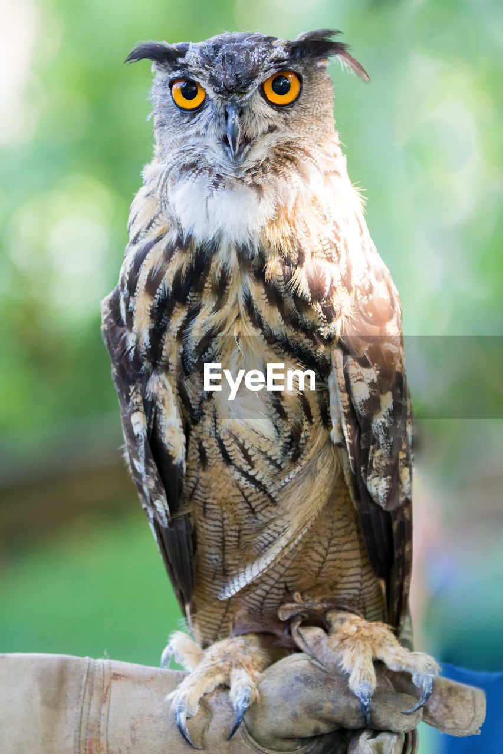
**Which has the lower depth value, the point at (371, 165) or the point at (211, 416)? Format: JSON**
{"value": "point at (211, 416)"}

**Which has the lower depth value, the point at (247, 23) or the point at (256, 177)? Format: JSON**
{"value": "point at (256, 177)"}

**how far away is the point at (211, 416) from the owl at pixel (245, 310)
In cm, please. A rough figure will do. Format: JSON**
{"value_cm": 9}

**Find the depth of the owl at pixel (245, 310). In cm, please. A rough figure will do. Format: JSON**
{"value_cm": 57}

